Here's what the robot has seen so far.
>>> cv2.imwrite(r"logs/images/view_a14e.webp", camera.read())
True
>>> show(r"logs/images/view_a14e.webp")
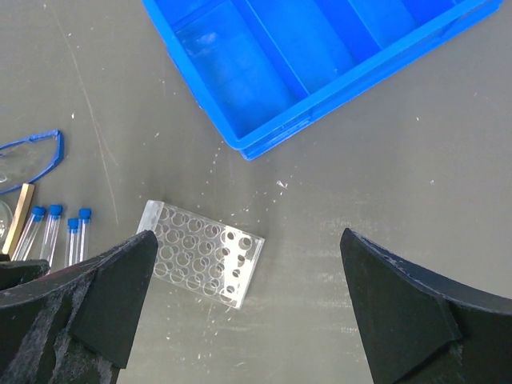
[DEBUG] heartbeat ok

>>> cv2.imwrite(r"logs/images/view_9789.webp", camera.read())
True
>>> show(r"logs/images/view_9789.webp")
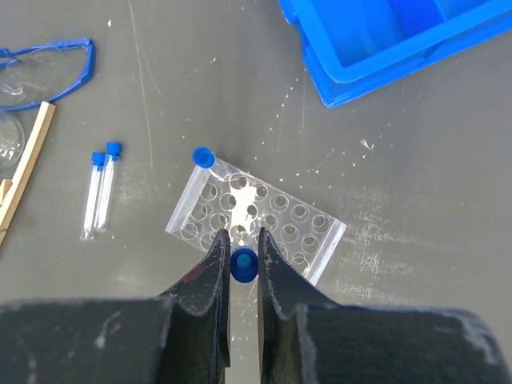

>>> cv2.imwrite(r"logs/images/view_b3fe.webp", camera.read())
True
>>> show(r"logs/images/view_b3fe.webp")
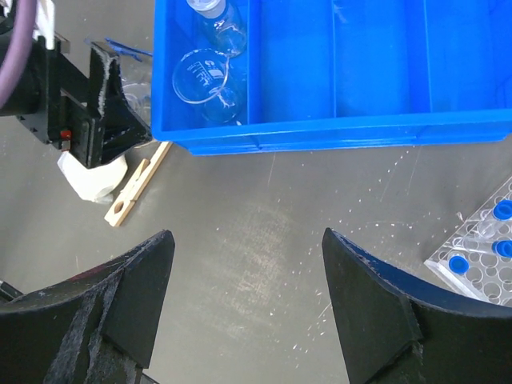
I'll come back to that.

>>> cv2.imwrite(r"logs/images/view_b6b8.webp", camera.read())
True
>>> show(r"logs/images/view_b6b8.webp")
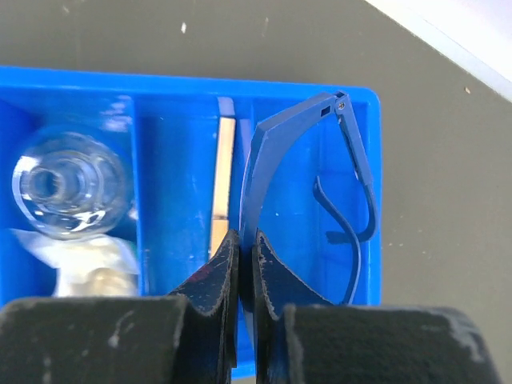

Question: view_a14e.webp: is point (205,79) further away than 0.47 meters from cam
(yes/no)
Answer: no

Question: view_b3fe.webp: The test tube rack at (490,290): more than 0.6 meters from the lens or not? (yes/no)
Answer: no

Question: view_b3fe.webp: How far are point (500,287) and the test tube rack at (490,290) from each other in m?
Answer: They're about 0.009 meters apart.

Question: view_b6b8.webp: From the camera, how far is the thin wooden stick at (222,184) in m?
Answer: Roughly 0.273 meters from the viewpoint.

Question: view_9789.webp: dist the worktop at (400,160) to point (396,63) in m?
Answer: I'd say 0.091 meters.

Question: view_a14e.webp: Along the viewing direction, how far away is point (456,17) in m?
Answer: It's about 0.279 meters away.

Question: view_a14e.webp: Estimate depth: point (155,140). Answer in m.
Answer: 0.378 meters or so.

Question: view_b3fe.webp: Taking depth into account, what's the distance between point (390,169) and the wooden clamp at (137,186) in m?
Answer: Looks like 0.291 meters.

